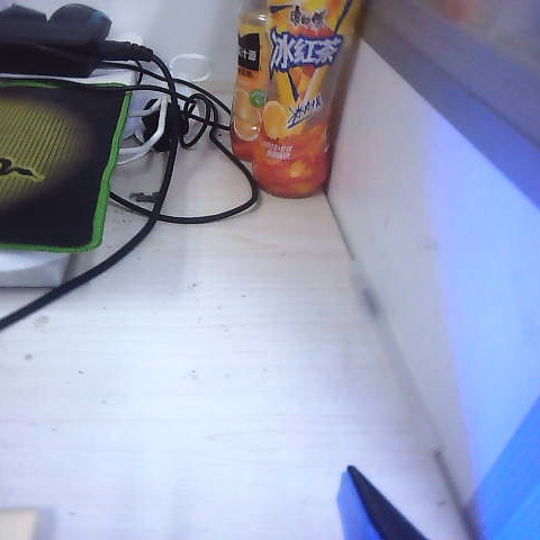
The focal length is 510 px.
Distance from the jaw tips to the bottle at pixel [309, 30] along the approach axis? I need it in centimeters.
33.5 cm
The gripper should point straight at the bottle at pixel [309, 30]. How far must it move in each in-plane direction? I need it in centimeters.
7.8 cm right, then 3.5 cm up
